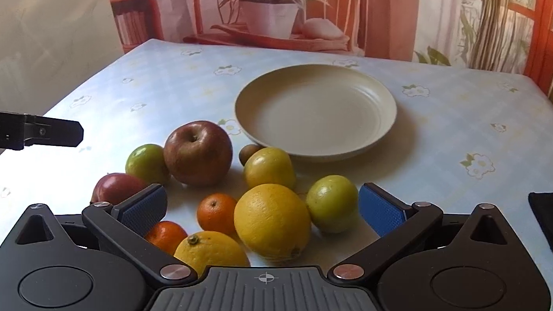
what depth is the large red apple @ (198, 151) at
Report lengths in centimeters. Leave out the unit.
25.6
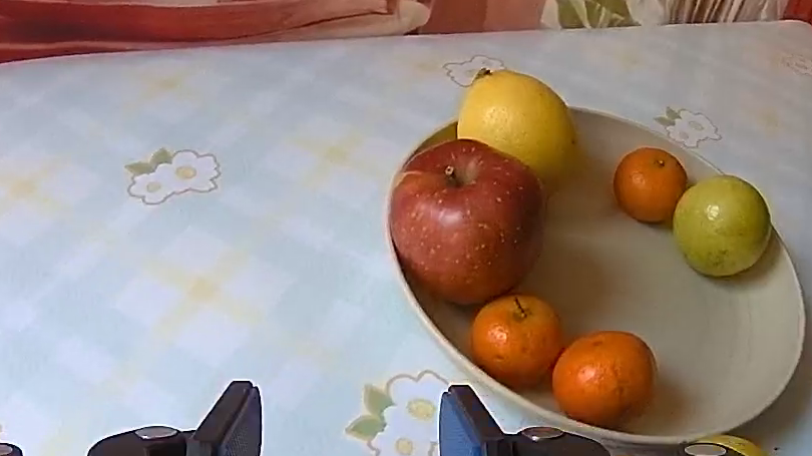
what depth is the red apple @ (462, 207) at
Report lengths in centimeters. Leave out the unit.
26.6
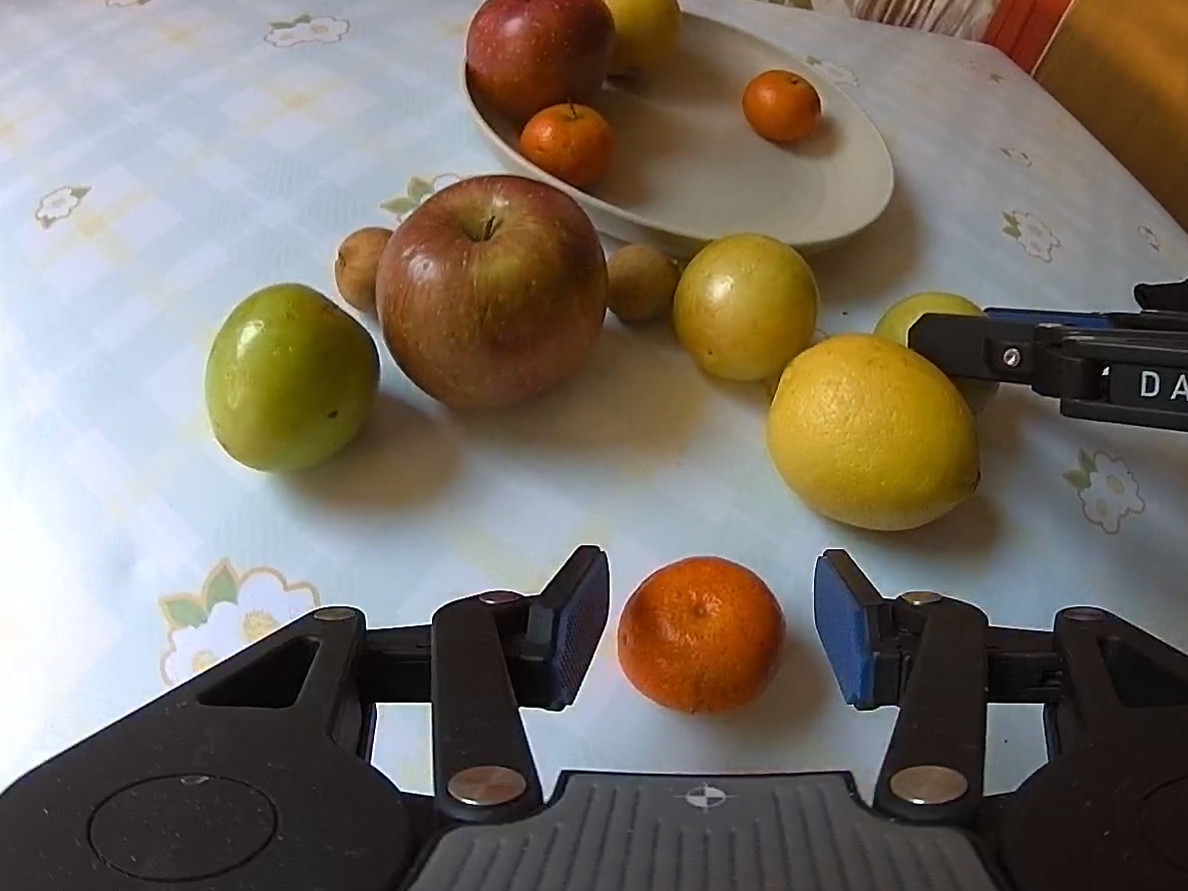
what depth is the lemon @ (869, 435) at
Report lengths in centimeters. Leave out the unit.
19.4
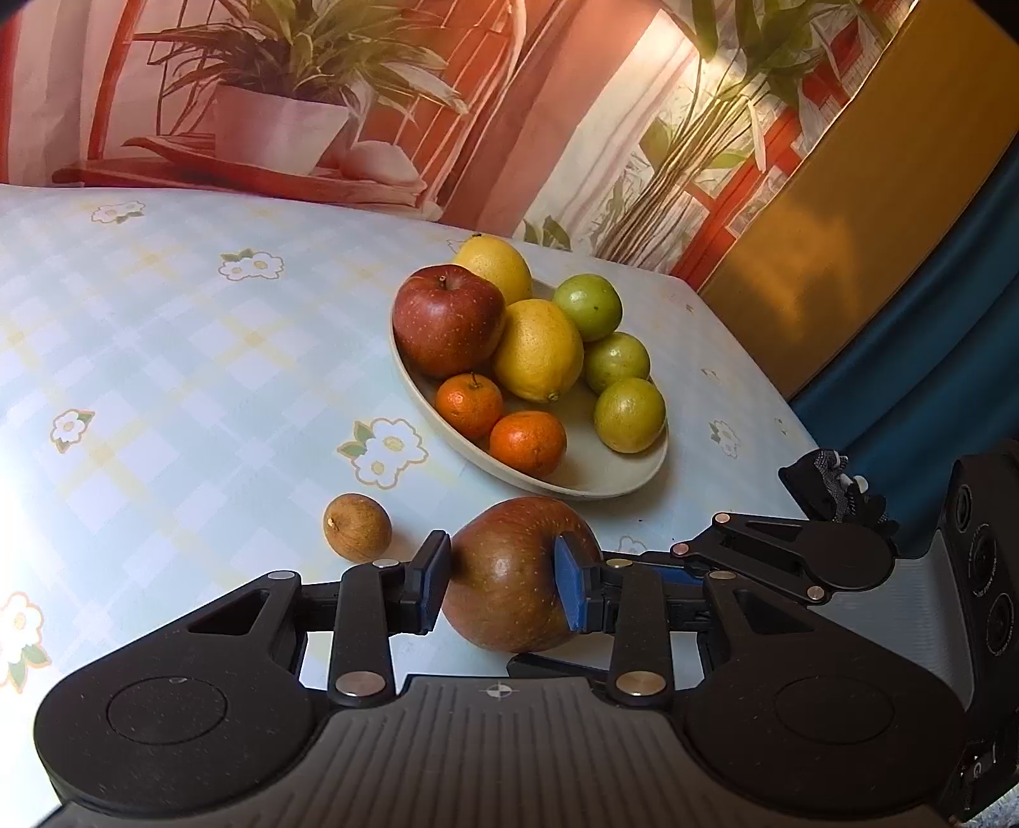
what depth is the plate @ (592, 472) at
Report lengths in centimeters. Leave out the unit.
28.4
